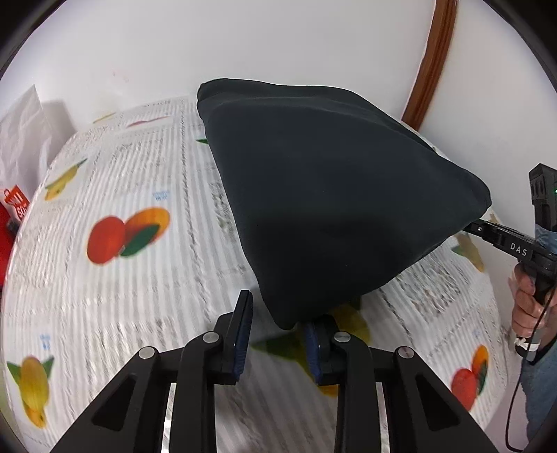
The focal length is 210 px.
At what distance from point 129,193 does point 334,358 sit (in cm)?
21.1

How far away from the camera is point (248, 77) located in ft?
1.316

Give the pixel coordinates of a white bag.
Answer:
(24, 139)

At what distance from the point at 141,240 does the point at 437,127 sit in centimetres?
79.7

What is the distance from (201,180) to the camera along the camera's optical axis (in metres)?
0.190

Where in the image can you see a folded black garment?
(331, 194)

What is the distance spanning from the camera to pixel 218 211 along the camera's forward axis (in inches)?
6.63

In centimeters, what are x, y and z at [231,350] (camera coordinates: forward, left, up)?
(7.4, 1.6, -4.2)

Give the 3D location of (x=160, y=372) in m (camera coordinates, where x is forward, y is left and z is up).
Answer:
(0.062, 0.043, -0.050)

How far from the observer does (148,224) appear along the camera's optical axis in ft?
0.500

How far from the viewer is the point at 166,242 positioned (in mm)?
145

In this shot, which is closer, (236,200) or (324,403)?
(324,403)

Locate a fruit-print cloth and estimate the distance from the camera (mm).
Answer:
(115,278), 121 mm

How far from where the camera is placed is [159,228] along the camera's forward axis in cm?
15.2

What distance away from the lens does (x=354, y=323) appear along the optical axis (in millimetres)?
128

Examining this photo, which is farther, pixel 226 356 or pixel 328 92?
pixel 328 92

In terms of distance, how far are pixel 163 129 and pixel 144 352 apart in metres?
0.299

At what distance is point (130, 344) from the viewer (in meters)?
0.098

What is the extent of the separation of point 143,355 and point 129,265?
0.090 meters

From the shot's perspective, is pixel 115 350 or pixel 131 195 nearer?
pixel 115 350
